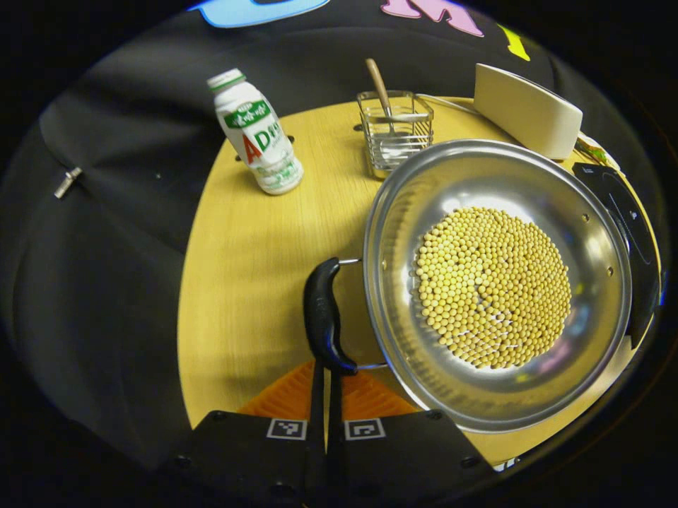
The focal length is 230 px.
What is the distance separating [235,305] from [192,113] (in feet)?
1.68

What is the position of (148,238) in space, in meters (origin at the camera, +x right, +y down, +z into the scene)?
(-0.523, -0.053, 0.464)

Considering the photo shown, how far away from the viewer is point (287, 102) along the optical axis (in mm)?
436

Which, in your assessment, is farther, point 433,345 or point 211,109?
point 211,109

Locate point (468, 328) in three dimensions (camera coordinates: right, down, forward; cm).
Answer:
(10.5, 6.8, 15.4)

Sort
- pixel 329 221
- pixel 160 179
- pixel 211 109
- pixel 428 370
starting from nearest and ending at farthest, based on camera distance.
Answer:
pixel 428 370 < pixel 329 221 < pixel 211 109 < pixel 160 179

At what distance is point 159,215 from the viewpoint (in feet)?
1.60

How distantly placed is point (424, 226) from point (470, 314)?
0.10 metres

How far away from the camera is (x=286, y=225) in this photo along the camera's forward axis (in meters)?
0.26

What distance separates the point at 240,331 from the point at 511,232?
297 mm

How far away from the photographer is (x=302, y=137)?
14.07 inches

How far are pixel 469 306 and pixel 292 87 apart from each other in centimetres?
60.3

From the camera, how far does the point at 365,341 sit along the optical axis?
7.17 inches

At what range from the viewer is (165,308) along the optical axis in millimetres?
493

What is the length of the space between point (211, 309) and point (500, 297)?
0.29m

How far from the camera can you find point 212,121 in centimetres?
39.3

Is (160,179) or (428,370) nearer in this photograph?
(428,370)

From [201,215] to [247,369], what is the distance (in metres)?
0.25

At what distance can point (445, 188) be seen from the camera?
19.5cm

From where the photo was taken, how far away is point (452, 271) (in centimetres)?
18.0

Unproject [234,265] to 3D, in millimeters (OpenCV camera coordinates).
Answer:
(-117, 14, 238)

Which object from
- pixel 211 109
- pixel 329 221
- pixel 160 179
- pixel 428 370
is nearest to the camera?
pixel 428 370

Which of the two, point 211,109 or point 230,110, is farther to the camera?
point 211,109
